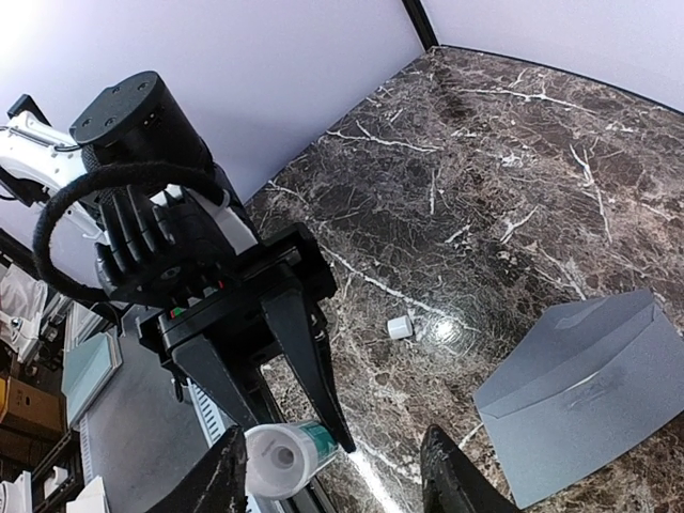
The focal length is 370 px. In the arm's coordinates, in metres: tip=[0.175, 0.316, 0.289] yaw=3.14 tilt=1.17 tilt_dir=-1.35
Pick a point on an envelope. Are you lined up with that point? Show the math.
Envelope: pixel (592, 382)
Where the gripper would land if it went straight down: (470, 474)
Error right in the picture: about 0.134 m
Error up in the picture: about 0.059 m
Picture right, in the arm's axes = (cos(yaw), sin(yaw)) = (cos(3.14), sin(3.14)) = (-1.000, 0.002)
Picture up, in the arm's axes = (-sin(yaw), cos(yaw)) = (-0.002, -1.000)
Move = error right * picture right + error up * picture up = 0.134 * (-1.000, 0.002) + 0.059 * (-0.002, -1.000) = (-0.134, -0.059) m
Target = tip + move = (0.175, 0.316) + (-0.134, -0.059) = (0.041, 0.257) m
Distance to move = sqrt((-0.134)^2 + (-0.059)^2) = 0.146 m
Lined up (within 0.02 m)? 0.146 >= 0.02, so no
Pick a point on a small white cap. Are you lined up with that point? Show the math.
Small white cap: pixel (400, 328)
Where the gripper would land if it went straight down: (470, 474)
Error right in the picture: about -0.051 m
Error up in the picture: about 0.166 m
Picture right, in the arm's axes = (cos(yaw), sin(yaw)) = (cos(3.14), sin(3.14)) = (-1.000, 0.002)
Picture up, in the arm's axes = (-sin(yaw), cos(yaw)) = (-0.002, -1.000)
Move = error right * picture right + error up * picture up = -0.051 * (-1.000, 0.002) + 0.166 * (-0.002, -1.000) = (0.051, -0.166) m
Target = tip + move = (0.175, 0.316) + (0.051, -0.166) = (0.226, 0.150) m
Distance to move = sqrt(0.051^2 + (-0.166)^2) = 0.174 m
Lined up (within 0.02 m)? 0.174 >= 0.02, so no
